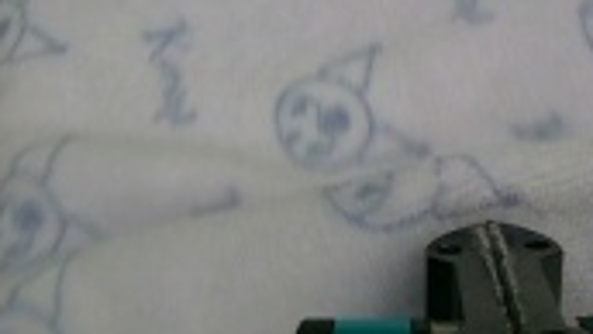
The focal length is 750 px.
camera to the spot at pixel (39, 239) distance pls
Depth: 14.0 cm.
What's the z-distance of the spot at pixel (339, 5) from the camera?
It's roughly 15.4 cm from the lens.
how much behind the spot at pixel (60, 325) is the spot at pixel (360, 22)
Roughly 2.1 cm farther from the camera.
Is the camera closer to the spot at pixel (515, 304) than to the spot at pixel (453, 94)? Answer yes or no.
yes
How long would a straight line from the spot at pixel (453, 94) to the spot at pixel (515, 304) be?
Best guess: 6.1 cm.
